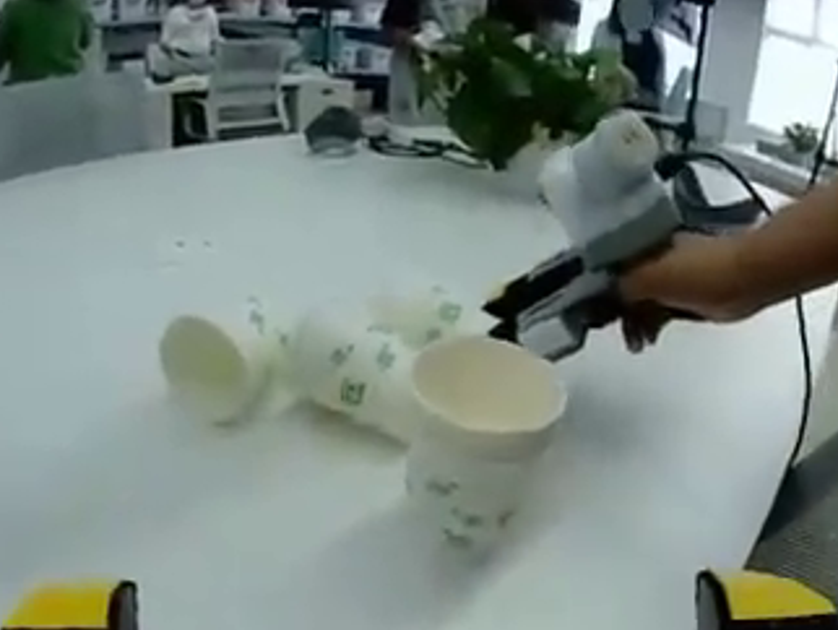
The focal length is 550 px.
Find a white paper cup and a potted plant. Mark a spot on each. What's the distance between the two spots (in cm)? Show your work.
White paper cup: at (347, 368), depth ≈ 32.2 cm
Potted plant: at (516, 95), depth ≈ 77.1 cm
Gap in the image plane ≈ 42.0 cm
Depth gap = 77.1 − 32.2 = 44.9 cm
Distance = √(gap in the image plane² + depth gap²) = √(42.0² + 44.9²) = 61.5 cm
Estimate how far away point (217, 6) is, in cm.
456.7
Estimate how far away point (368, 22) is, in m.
5.245
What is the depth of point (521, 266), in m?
0.629
